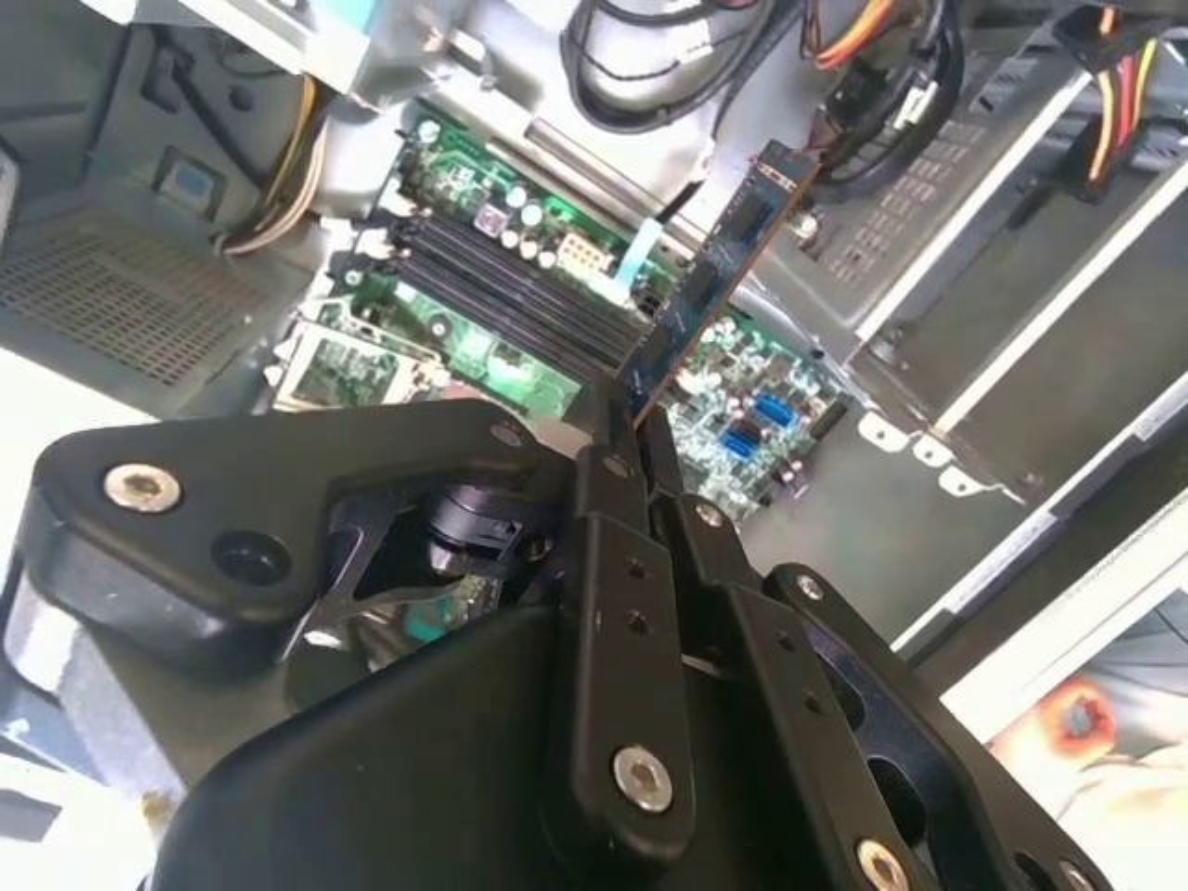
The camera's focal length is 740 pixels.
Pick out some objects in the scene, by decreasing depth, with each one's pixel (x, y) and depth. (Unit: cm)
green motherboard: [745, 409], 36.6 cm
black cable bundle: [574, 54], 29.8 cm
black cable bundle: [936, 51], 23.2 cm

